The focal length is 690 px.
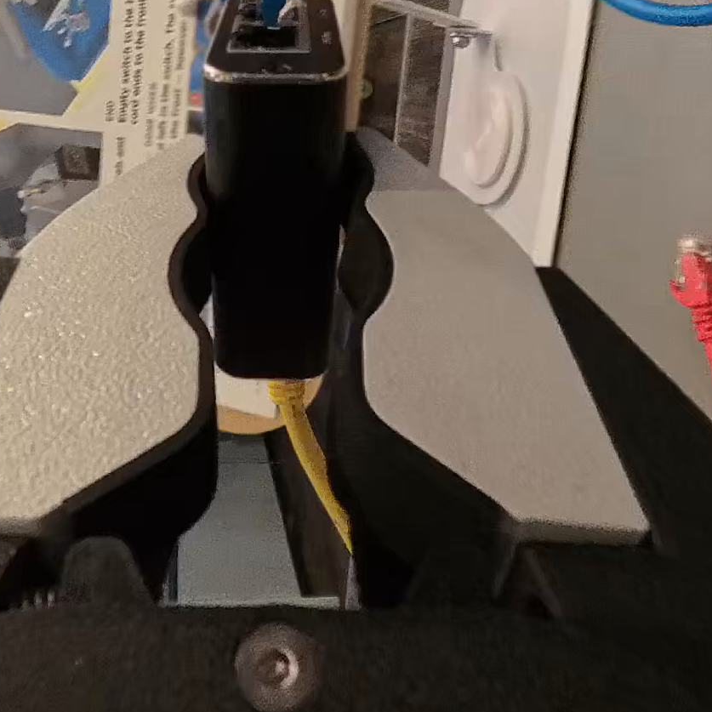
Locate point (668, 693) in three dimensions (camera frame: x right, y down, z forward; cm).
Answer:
(2.1, 2.2, 5.9)

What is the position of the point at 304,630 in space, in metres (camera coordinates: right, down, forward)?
(-0.005, 0.019, 0.058)

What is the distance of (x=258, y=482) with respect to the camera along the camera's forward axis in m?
5.29

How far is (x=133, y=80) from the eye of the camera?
32.5 cm

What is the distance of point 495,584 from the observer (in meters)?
0.07

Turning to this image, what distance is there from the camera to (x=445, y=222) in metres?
0.10

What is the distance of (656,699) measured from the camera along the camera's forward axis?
0.191 feet

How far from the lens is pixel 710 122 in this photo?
274 mm

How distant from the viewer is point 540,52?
37.6 cm

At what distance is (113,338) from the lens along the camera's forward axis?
81 millimetres

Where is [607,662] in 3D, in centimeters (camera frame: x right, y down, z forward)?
(1.8, 2.1, 5.9)

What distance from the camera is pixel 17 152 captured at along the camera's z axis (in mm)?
344
